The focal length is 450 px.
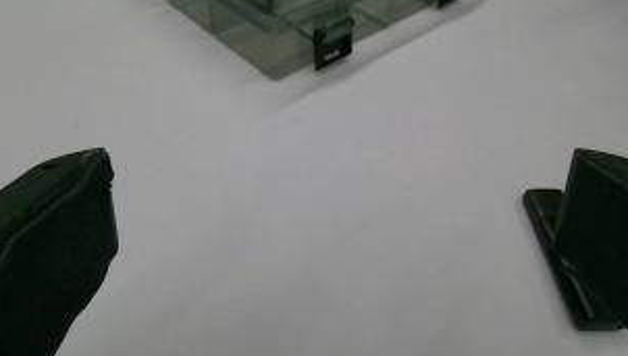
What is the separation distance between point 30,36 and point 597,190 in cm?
32.1

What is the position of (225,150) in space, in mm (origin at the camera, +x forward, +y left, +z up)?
(219, 43, 13)

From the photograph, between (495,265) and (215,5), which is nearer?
(495,265)

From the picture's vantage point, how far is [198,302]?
0.166m

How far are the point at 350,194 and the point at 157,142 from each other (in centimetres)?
9.8

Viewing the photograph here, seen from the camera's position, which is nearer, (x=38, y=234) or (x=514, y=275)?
(x=38, y=234)

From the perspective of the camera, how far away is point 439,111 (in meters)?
0.245

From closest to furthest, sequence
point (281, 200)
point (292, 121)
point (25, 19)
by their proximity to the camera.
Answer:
point (281, 200) < point (292, 121) < point (25, 19)

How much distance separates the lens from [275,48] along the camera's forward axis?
24.1 cm

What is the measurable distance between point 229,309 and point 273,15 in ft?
0.480

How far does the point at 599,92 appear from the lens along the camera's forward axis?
26.2 cm

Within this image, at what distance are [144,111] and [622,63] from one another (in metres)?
0.291

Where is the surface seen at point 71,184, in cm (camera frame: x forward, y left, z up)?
(7.7, 4.2, -0.1)

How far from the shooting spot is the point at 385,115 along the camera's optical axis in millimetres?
241

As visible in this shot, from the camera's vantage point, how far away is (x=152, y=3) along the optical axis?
31.5 centimetres

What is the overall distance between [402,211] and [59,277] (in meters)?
0.149

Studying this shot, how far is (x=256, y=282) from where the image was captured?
0.173 metres

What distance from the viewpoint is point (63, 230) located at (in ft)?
0.243

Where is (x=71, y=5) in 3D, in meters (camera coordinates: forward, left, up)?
(0.309, 0.172, 0.122)

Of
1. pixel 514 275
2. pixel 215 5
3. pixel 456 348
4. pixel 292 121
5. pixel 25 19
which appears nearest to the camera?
pixel 456 348

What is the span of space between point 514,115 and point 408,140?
6.5 centimetres

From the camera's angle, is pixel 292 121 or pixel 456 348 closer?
pixel 456 348

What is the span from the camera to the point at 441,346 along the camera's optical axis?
160 millimetres
